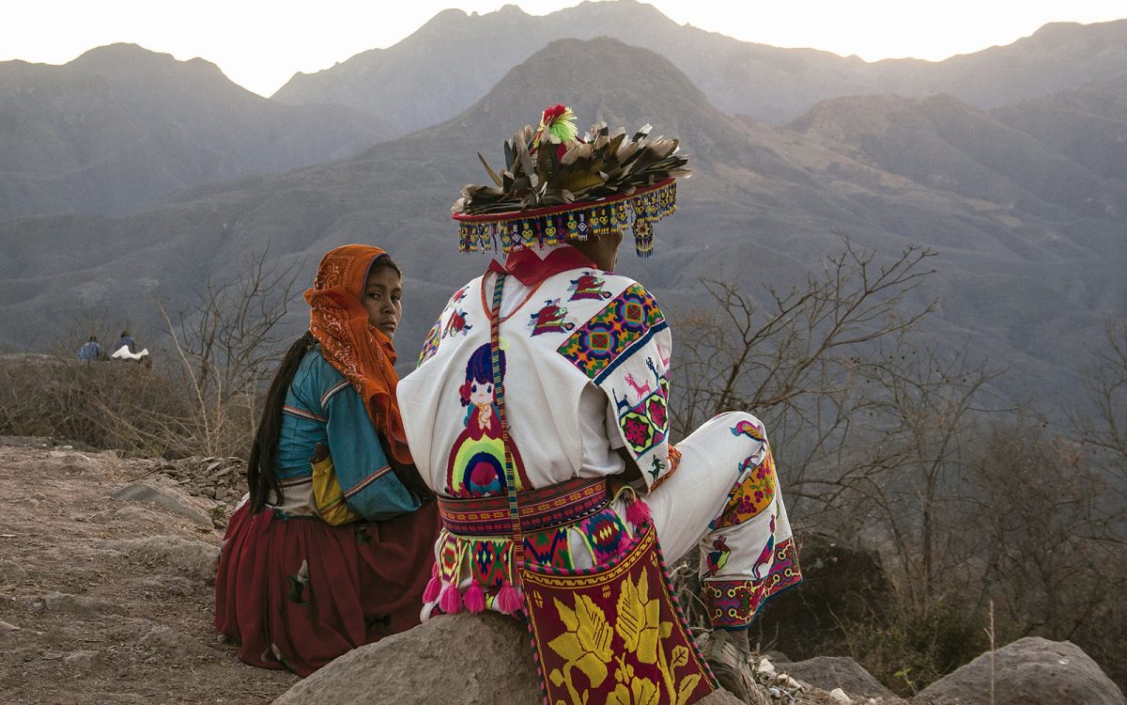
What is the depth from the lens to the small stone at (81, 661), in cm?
276.9
